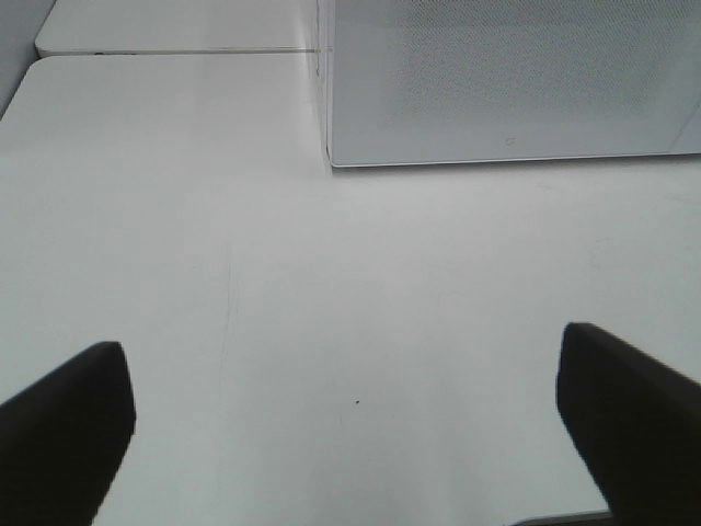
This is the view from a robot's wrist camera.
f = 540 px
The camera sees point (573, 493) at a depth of 34 cm.
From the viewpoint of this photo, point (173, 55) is 68 cm away.
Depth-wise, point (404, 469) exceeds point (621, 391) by 25 cm.
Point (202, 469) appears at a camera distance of 35 cm.
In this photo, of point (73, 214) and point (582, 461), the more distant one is point (73, 214).
